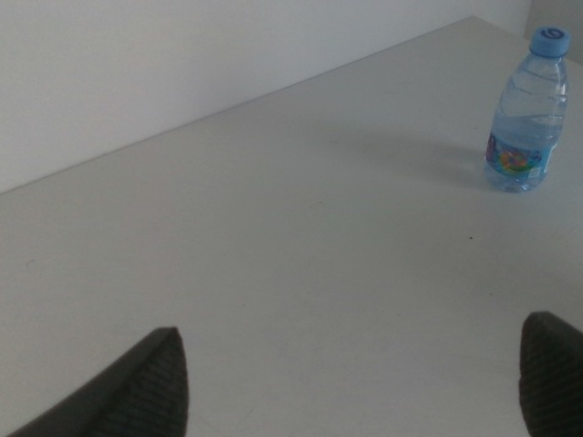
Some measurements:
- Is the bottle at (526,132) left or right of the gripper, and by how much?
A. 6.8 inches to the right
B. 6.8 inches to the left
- A
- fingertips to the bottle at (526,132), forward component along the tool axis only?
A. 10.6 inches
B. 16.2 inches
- B
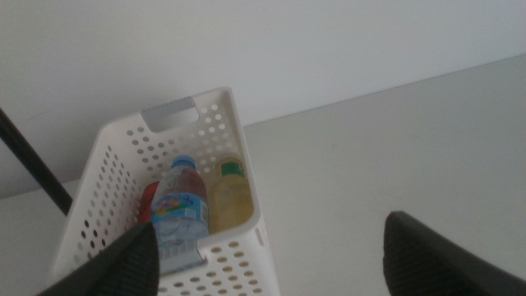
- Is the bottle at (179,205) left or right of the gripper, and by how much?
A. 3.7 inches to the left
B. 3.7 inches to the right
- A
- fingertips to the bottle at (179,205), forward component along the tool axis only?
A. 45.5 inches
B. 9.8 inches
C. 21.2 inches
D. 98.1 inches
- B
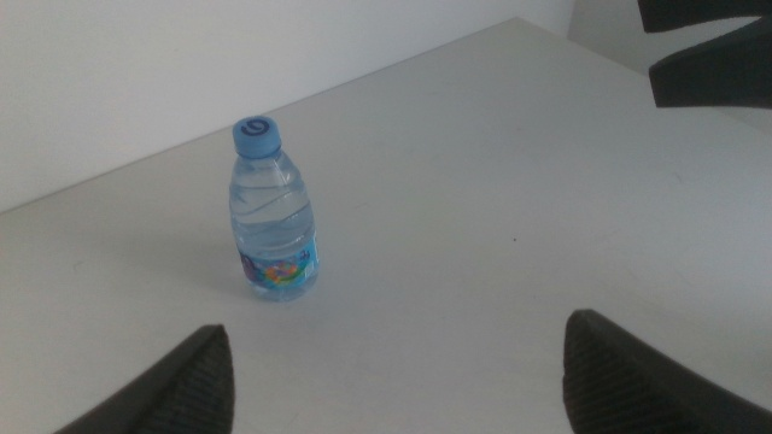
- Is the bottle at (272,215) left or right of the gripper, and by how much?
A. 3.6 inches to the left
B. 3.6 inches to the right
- A
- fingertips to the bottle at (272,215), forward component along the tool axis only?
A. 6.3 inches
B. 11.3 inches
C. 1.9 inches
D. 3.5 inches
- B
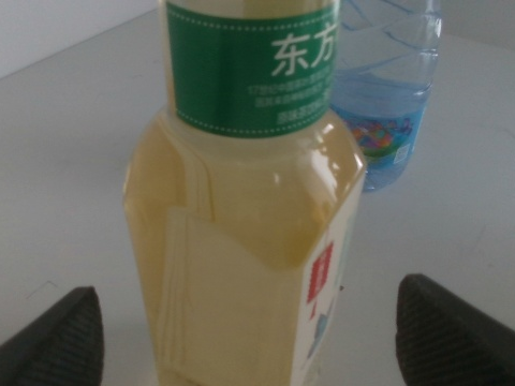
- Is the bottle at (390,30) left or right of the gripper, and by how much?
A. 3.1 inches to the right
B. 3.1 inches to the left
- A
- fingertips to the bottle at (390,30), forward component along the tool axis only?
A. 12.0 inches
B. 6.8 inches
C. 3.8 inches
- B
